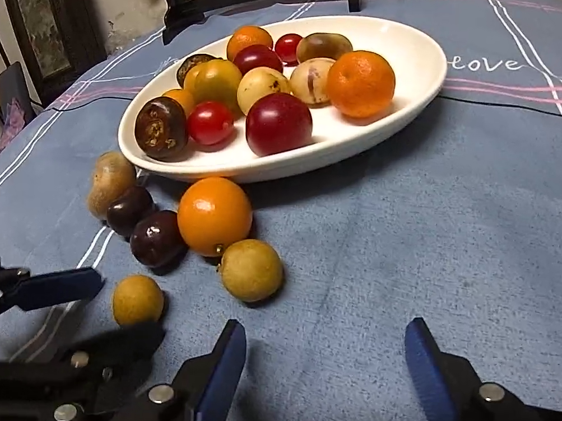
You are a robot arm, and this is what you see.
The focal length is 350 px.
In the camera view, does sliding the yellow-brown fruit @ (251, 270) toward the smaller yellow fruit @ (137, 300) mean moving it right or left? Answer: left
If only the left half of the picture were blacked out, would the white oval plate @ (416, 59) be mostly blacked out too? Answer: no
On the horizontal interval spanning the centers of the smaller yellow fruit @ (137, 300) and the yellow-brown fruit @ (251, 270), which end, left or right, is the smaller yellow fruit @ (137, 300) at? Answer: left
